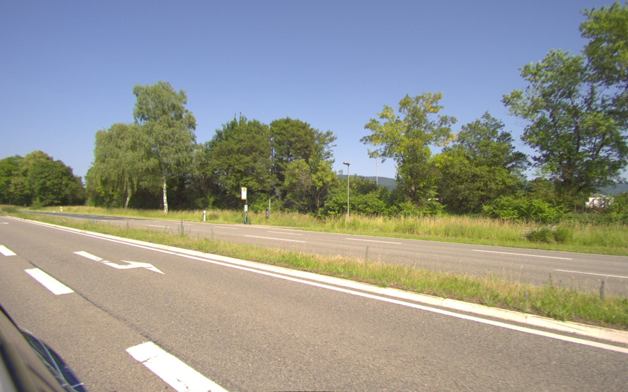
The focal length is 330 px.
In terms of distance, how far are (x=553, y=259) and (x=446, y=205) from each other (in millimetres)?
21131

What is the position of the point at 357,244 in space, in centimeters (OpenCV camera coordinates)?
(218, 216, 1457)

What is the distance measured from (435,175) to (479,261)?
71.4 feet

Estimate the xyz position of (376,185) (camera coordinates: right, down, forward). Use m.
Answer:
(7.66, -1.06, 37.12)

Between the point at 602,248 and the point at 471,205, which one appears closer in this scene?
the point at 602,248

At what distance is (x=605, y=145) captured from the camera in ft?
84.2

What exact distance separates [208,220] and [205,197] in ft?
66.7

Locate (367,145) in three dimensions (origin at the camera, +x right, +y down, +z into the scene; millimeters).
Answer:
(6545, -5312, 36404)

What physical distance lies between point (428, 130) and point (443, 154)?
3.68m

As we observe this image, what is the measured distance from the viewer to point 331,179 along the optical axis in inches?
1437

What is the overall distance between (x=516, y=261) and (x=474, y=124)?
78.6 feet

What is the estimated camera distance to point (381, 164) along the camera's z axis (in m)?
34.5

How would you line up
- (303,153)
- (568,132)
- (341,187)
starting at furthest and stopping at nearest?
(303,153) > (341,187) > (568,132)

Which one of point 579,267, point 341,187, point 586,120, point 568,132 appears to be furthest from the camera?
point 341,187

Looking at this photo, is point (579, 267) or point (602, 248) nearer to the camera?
point (579, 267)

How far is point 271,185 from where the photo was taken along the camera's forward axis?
137 ft

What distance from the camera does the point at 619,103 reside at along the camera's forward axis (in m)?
24.3

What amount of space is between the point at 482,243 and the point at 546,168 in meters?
15.0

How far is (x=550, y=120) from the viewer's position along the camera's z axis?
2528 cm

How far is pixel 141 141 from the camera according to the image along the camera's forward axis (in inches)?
1628

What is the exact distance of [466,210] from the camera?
29115 millimetres

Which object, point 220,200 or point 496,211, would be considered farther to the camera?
point 220,200

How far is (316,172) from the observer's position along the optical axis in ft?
121
